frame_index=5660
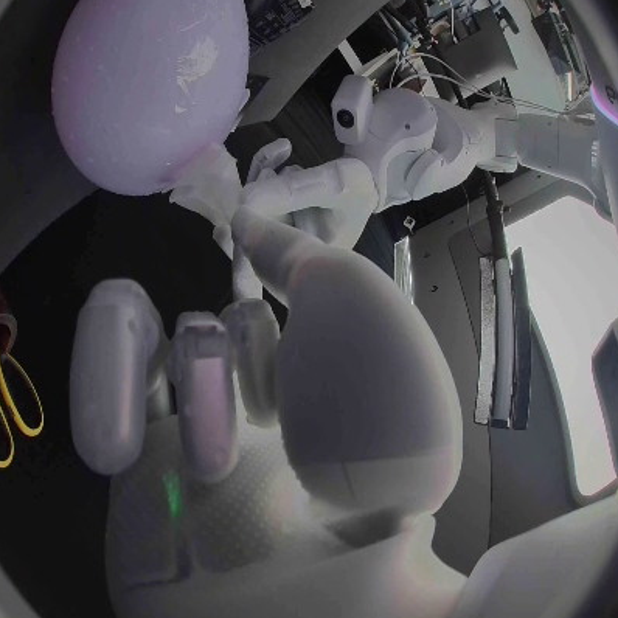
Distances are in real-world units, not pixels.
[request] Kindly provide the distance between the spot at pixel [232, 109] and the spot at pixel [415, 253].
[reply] Straight line: 2937 millimeters.
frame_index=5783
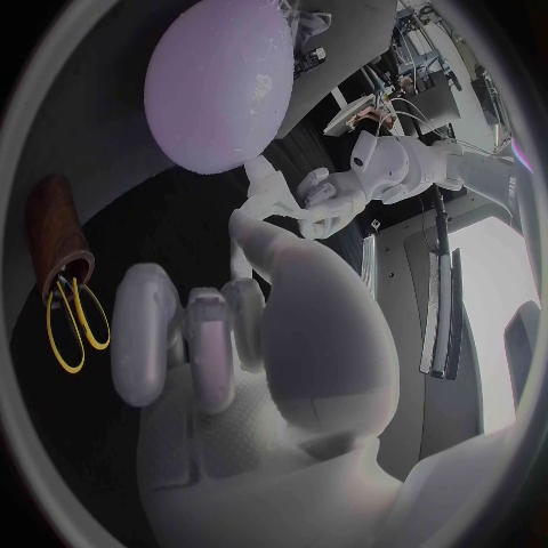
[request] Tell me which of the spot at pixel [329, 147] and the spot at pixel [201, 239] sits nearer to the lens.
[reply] The nearer one is the spot at pixel [201, 239].
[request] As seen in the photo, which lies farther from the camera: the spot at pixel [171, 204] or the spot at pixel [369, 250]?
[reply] The spot at pixel [369, 250] is farther.
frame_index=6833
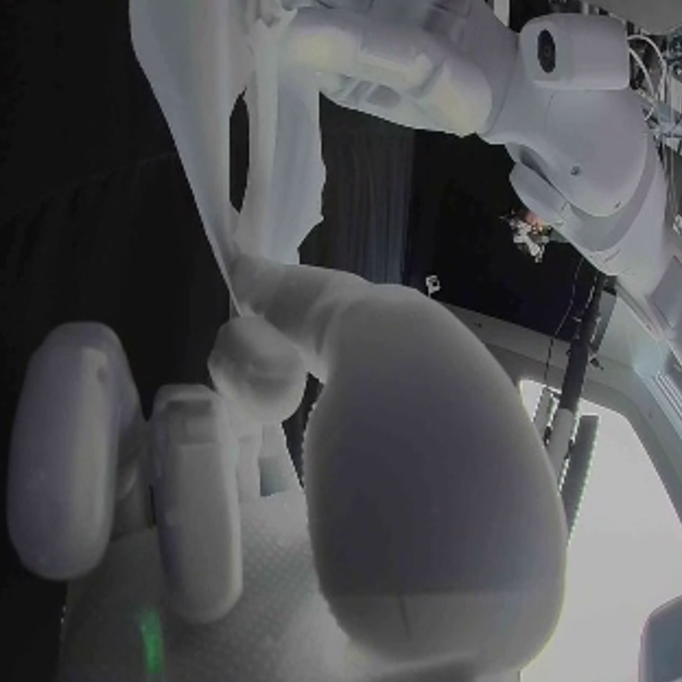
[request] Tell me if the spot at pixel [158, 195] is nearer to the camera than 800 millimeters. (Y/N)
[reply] Y
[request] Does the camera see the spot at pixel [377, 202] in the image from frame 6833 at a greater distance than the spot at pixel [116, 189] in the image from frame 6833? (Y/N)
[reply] Y
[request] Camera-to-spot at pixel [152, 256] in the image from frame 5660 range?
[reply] Its depth is about 527 millimeters.
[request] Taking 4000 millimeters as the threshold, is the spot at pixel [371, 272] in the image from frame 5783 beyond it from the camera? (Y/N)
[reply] N
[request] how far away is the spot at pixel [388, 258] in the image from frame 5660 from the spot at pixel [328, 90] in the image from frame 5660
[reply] They're about 1837 millimeters apart.
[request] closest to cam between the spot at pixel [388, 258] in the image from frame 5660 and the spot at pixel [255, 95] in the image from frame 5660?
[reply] Closer: the spot at pixel [255, 95] in the image from frame 5660
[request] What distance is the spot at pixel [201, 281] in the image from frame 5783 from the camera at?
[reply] Roughly 610 millimeters.
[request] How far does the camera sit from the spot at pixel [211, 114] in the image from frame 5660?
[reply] Maybe 105 millimeters.
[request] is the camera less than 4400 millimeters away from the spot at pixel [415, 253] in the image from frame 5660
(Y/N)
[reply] Y
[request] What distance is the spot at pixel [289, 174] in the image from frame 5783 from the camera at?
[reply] Its depth is about 1193 millimeters.
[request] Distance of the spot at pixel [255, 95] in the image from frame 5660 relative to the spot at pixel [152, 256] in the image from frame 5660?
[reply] I'd say 484 millimeters.
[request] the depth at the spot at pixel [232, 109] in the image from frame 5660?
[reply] The spot at pixel [232, 109] in the image from frame 5660 sits about 120 millimeters away.
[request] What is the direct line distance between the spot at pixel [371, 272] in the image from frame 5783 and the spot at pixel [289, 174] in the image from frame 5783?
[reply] Roughly 1811 millimeters.
